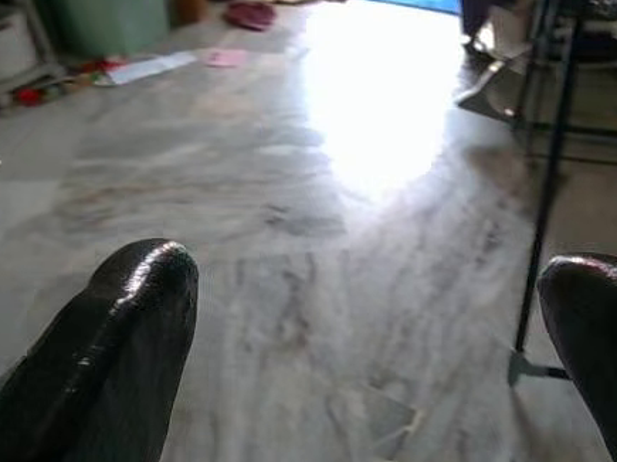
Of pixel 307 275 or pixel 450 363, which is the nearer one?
pixel 450 363

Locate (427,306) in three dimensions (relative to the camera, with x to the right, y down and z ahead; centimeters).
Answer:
(21.5, 13.6, 102.4)

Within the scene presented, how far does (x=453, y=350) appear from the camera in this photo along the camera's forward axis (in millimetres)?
949

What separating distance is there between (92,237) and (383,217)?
1.992 ft

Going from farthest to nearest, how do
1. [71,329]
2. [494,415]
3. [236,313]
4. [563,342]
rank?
1. [236,313]
2. [494,415]
3. [563,342]
4. [71,329]

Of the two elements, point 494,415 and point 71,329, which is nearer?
point 71,329

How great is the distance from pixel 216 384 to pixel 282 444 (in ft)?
0.51

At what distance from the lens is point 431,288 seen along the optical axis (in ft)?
3.48

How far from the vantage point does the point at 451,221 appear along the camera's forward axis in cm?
119.6

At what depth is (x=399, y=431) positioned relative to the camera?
84.7 centimetres

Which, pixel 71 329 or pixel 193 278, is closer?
pixel 71 329

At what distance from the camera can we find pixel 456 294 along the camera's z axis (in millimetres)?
1043

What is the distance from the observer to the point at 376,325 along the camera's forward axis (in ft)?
3.28

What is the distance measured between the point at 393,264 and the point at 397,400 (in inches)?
11.89

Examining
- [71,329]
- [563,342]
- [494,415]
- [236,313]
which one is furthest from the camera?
[236,313]

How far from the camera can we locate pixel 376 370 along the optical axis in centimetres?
93.1

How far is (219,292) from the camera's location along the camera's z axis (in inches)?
42.74

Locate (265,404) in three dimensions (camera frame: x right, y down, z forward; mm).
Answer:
(-65, 270, 900)

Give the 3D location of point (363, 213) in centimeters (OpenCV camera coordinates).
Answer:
(12.0, -3.7, 123.4)

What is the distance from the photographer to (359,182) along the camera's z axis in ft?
4.33

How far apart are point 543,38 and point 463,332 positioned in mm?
643

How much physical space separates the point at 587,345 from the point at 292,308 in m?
0.97

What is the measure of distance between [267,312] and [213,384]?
6.56 inches
